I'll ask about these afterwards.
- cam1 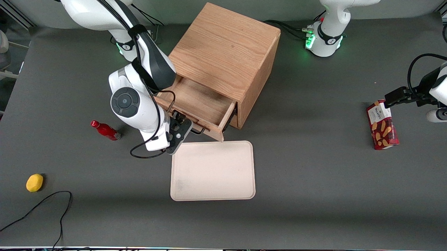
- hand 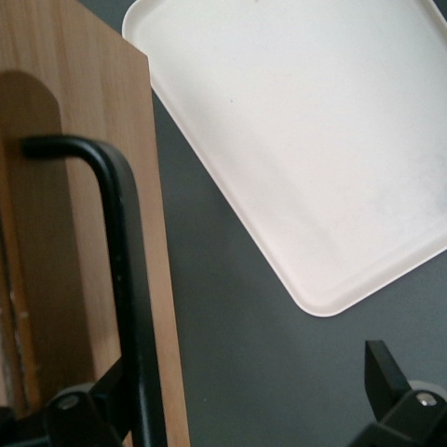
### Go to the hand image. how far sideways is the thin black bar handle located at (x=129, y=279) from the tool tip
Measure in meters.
left: 0.037

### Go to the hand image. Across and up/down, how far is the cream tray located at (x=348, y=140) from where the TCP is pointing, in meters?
right: 0.079, then up: 0.110

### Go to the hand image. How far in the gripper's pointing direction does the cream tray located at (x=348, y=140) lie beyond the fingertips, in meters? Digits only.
0.221

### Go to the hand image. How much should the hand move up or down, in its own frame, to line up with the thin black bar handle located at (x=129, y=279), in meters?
up: 0.041

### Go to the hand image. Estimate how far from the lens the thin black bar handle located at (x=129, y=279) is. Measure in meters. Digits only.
0.113

